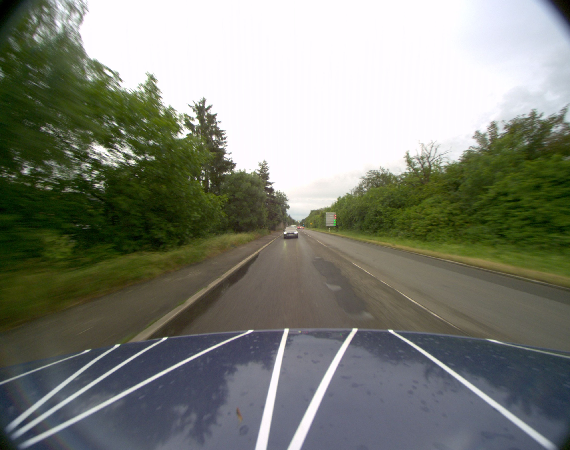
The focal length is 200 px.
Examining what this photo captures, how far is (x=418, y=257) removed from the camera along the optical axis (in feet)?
33.7

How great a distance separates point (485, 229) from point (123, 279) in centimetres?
1791

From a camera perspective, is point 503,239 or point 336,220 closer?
point 503,239

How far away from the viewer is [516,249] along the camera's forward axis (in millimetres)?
9581

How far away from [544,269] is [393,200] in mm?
16064

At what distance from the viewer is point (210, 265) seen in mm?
8520

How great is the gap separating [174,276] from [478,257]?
13.1 meters

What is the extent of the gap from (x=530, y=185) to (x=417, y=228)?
729 centimetres

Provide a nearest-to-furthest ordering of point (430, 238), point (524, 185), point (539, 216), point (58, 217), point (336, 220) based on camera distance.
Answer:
point (58, 217), point (539, 216), point (524, 185), point (430, 238), point (336, 220)

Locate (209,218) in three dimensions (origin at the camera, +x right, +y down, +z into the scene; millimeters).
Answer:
(-4433, -368, 11881)

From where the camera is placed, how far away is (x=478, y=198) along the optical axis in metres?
13.9

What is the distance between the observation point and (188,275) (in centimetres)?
689

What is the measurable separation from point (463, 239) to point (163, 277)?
17.3 meters

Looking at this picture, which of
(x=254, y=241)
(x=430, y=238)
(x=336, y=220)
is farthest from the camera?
(x=336, y=220)

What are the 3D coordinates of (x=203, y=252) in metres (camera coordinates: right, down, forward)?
(-3.88, 1.32, 9.66)

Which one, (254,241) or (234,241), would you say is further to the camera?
(254,241)

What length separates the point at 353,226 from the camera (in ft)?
130

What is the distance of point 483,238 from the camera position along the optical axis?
39.0 ft

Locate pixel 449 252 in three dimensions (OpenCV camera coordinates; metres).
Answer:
(9.43, 1.56, 11.50)

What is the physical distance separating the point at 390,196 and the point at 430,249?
11.5 meters

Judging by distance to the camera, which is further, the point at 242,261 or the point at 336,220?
the point at 336,220

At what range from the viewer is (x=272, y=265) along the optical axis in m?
8.68

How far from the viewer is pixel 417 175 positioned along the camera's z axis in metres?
22.4
